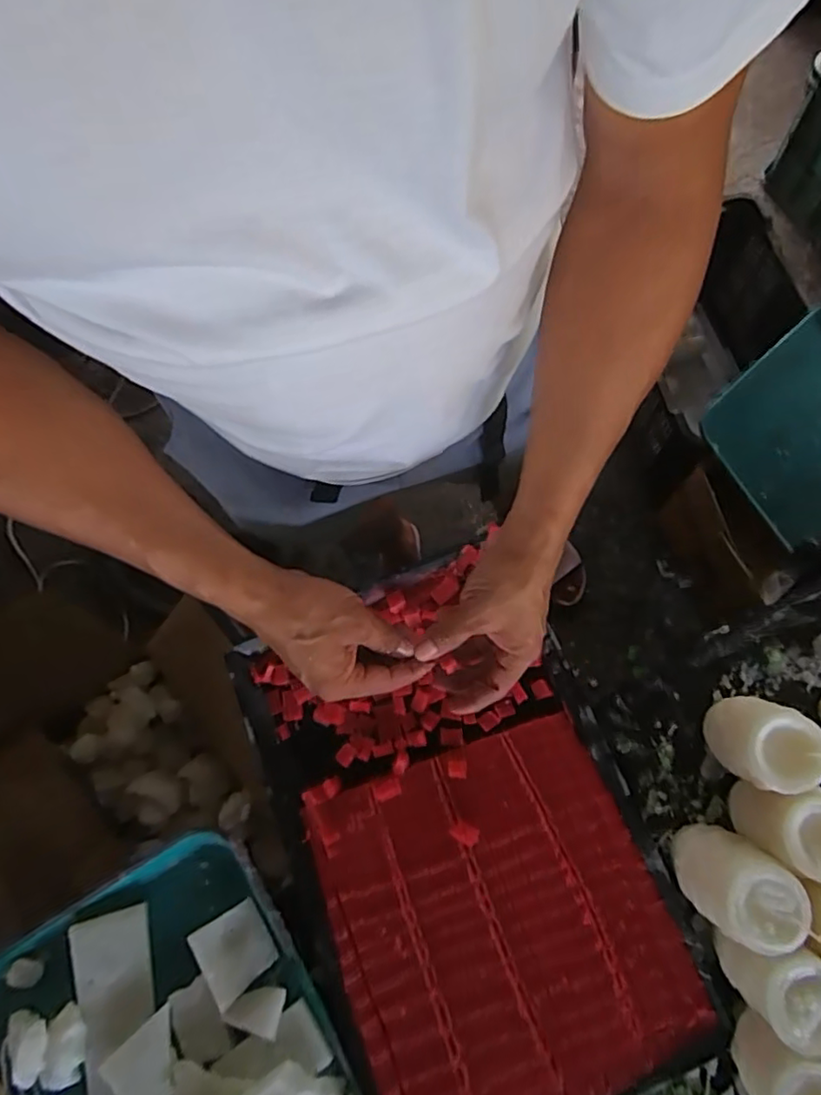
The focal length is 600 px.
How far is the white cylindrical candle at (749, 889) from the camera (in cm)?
47.8
